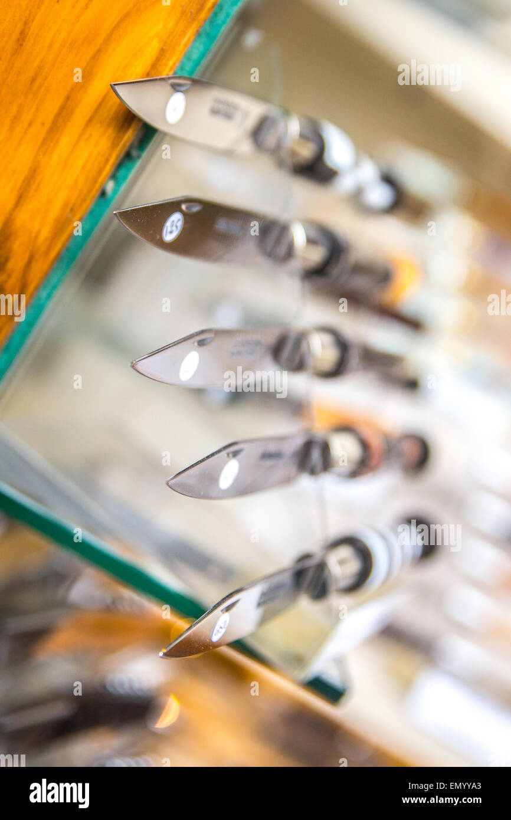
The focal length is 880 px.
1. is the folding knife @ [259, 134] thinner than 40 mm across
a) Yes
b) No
a) Yes
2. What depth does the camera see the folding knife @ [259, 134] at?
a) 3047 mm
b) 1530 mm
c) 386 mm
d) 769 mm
c) 386 mm
